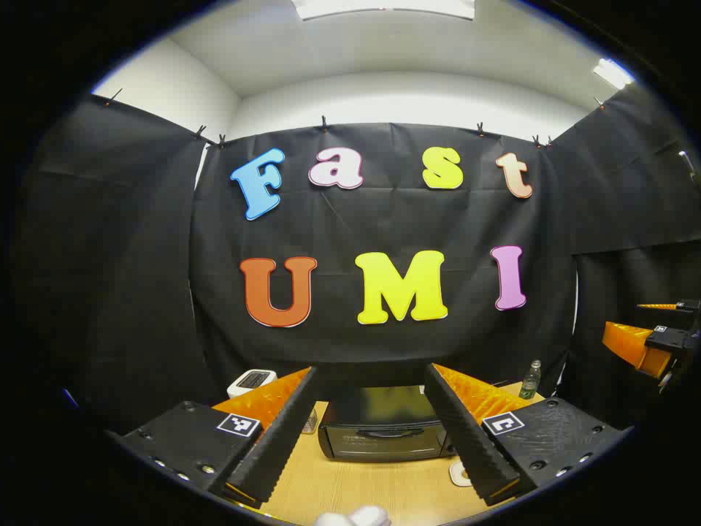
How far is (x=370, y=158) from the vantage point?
2.655 feet

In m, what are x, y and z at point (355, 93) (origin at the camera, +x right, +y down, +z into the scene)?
(-0.005, -1.037, 0.933)

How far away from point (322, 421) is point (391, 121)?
122.3 cm

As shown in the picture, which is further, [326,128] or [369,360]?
[326,128]

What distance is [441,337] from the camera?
716mm

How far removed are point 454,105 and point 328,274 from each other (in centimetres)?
114.4

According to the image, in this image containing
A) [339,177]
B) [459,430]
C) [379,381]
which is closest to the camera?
[459,430]

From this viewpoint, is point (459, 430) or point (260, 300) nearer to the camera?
point (459, 430)

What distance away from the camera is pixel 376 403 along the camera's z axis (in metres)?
0.440

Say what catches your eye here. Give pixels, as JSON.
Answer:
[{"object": "wooden table", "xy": [364, 489]}]

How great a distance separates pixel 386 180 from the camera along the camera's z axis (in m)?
0.796

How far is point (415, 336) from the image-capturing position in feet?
2.374

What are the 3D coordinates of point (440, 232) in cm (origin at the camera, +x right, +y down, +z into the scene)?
(31.5, -12.3, 76.8)

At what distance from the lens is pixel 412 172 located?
79.3 centimetres

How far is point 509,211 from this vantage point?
2.458 feet

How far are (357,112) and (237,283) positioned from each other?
1.007 meters

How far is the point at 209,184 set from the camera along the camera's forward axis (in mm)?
809

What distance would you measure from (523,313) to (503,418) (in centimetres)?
90.4
